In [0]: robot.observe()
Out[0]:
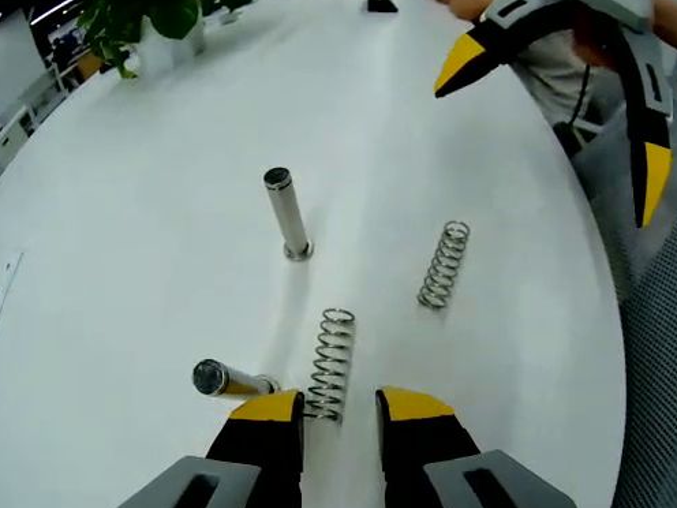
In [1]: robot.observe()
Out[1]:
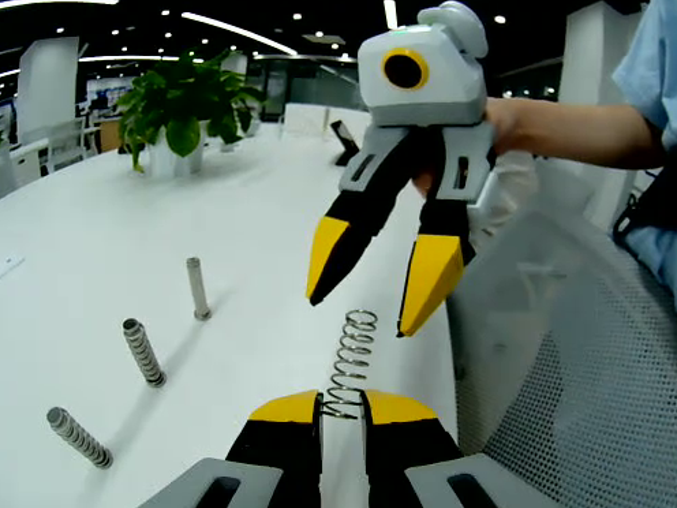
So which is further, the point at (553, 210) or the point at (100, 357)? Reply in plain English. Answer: Between the point at (100, 357) and the point at (553, 210), the one that lies farther from the camera is the point at (553, 210).
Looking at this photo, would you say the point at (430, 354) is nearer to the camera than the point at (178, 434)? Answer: No.
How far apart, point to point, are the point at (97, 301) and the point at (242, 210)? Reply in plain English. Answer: From the point at (97, 301) to the point at (242, 210) it is 28.1 centimetres.
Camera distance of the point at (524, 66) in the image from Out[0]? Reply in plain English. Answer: The point at (524, 66) in the image from Out[0] appears at a camera distance of 63.6 centimetres.
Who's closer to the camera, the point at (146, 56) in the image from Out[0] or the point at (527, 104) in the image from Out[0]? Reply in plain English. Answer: Of the point at (146, 56) in the image from Out[0] and the point at (527, 104) in the image from Out[0], the shallower in depth is the point at (527, 104) in the image from Out[0].
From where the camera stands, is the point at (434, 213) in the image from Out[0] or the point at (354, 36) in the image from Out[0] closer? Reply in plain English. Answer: Of the point at (434, 213) in the image from Out[0] and the point at (354, 36) in the image from Out[0], the shallower in depth is the point at (434, 213) in the image from Out[0].
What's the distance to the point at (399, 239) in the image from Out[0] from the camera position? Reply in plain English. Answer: Along the camera's viewing axis, the point at (399, 239) in the image from Out[0] is 16.9 centimetres out.
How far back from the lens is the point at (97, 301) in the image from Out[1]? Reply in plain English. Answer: The range from the camera to the point at (97, 301) in the image from Out[1] is 22.4 centimetres.
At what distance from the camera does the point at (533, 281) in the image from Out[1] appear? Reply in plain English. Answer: From the lens, the point at (533, 281) in the image from Out[1] is about 23.2 centimetres away.
